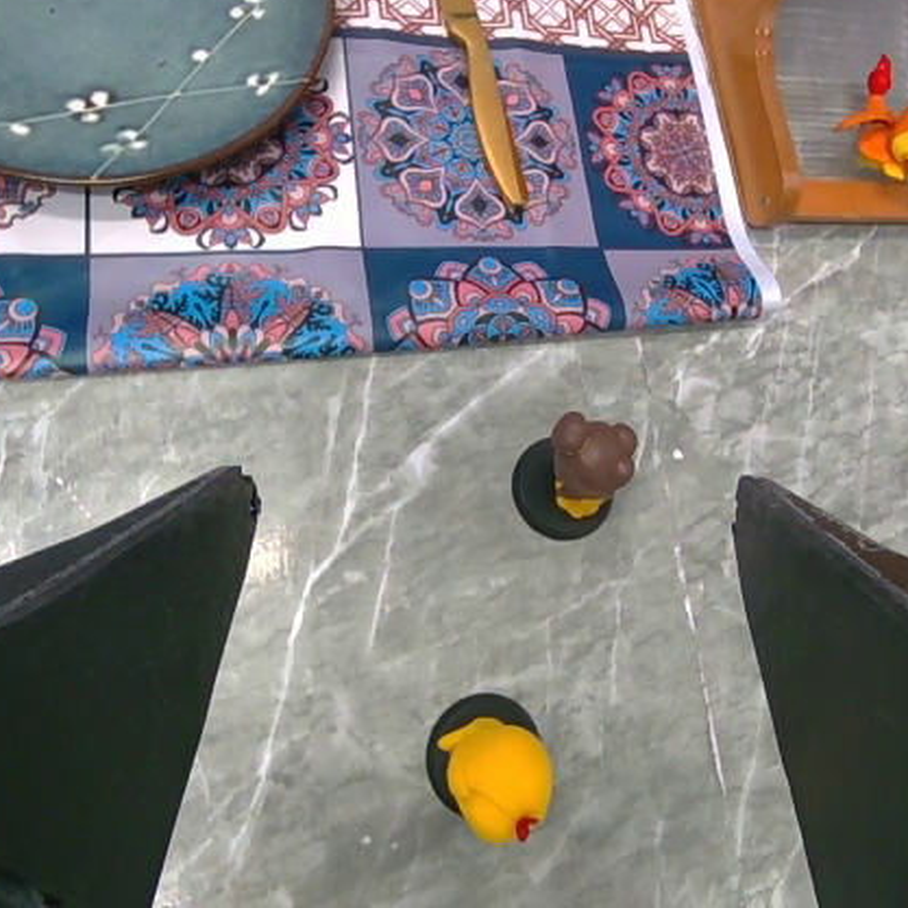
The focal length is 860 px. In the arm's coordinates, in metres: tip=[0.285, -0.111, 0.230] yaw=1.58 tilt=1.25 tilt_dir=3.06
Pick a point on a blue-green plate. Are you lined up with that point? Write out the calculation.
Blue-green plate: at (46, 20)
Spot straight below the gripper: (368, 614)
Error right in the image ≈ -0.164 m
Error up in the image ≈ 0.248 m
Image right, in the arm's axes = (cos(yaw), sin(yaw)) = (cos(1.58), sin(1.58)) = (-0.009, 1.000)
Image up, in the arm's axes = (-sin(yaw), cos(yaw)) = (-1.000, -0.009)
Move = error right · image right + error up · image up = -0.164 · (-0.009, 1.000) + 0.248 · (-1.000, -0.009) = (-0.247, -0.166) m
Target = tip + move = (0.285, -0.111) + (-0.247, -0.166) = (0.038, -0.277) m
Length of the move = √((-0.247)² + (-0.166)²) = 0.298 m
Lined up (within 0.02 m)? 0.298 ≥ 0.02, so no
